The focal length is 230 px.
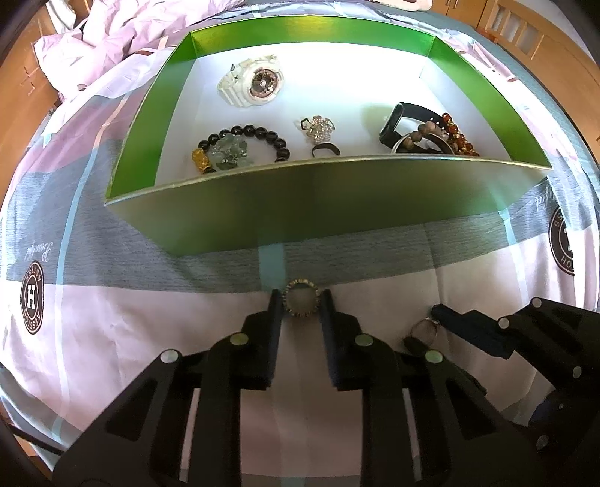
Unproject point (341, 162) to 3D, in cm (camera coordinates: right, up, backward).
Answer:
(1.4, 2.5, -7.3)

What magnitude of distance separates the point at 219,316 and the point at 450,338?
146mm

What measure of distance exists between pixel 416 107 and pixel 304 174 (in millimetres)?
151

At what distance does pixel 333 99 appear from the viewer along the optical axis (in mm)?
190

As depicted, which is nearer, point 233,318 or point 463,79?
point 233,318

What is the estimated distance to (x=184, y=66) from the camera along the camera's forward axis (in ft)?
0.459

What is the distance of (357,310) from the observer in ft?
0.413

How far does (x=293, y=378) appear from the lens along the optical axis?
0.364ft

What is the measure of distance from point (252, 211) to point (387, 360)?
78 millimetres

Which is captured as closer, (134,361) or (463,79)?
(134,361)

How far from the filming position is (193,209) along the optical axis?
8.6 centimetres

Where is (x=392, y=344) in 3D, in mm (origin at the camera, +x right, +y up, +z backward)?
(54, -62, -118)

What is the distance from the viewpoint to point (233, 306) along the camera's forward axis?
12.5 centimetres

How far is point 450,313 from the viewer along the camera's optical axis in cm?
11.1

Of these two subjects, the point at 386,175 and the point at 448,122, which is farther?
the point at 448,122

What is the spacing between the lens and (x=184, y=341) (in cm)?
11.5

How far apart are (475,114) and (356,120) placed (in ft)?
0.426

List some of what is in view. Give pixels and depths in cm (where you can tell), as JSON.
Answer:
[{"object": "crystal brooch", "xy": [319, 127], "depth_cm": 15.8}, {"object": "studded gold ring", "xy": [300, 287]}, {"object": "bedspread", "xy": [112, 299], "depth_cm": 12.0}, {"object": "crumpled pink quilt", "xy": [112, 33]}, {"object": "black bead bracelet", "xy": [259, 136]}, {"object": "dark ring", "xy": [325, 150]}]
